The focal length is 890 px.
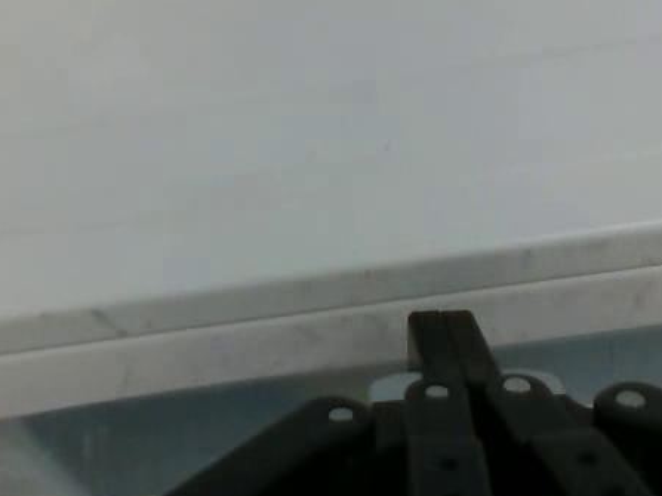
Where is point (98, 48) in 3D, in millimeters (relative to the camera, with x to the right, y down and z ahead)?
(-62, -53, 238)

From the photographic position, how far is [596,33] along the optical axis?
0.225 meters

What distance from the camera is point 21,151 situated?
0.721ft

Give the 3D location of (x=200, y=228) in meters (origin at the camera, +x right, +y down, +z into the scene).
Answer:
(-0.029, -0.004, 0.201)

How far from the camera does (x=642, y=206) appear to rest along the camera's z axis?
0.195m

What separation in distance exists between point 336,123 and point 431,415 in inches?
3.73

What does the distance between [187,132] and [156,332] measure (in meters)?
0.051

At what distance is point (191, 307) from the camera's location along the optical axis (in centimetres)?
19.5

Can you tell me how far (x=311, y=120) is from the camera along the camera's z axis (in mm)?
217

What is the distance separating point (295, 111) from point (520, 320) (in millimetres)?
74

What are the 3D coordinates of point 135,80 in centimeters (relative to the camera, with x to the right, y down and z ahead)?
(-5.0, -4.3, 23.0)

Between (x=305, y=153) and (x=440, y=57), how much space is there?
44 mm

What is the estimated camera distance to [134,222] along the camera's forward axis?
0.204 metres

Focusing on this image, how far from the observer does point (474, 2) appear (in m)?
0.235

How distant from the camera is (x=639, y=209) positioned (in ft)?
0.638

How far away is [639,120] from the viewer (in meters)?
0.208

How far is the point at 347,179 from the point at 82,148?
0.067 metres

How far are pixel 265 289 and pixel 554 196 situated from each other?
6.6 centimetres
